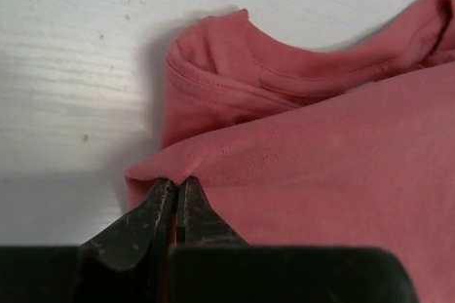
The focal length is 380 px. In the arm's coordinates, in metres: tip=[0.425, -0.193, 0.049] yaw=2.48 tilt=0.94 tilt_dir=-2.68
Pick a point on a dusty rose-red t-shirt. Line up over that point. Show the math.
Dusty rose-red t-shirt: pixel (397, 163)
Spot straight below the gripper: (149, 174)
Offset right in the picture ≈ 0.154 m
Offset up in the picture ≈ -0.001 m
Picture right, in the arm's axes = (cos(yaw), sin(yaw)) = (cos(2.48), sin(2.48)) = (-0.789, 0.614)
Picture up, in the arm's axes = (-sin(yaw), cos(yaw)) = (-0.614, -0.789)
Move = offset right * picture right + offset up * picture up = 0.154 * (-0.789, 0.614) + (-0.001) * (-0.614, -0.789) = (-0.121, 0.095) m
Target = tip + move = (0.425, -0.193) + (-0.121, 0.095) = (0.304, -0.098) m
Distance to move = sqrt((-0.121)^2 + 0.095^2) = 0.154 m
Lined up before moving (within 0.02 m)? 0.154 >= 0.02, so no
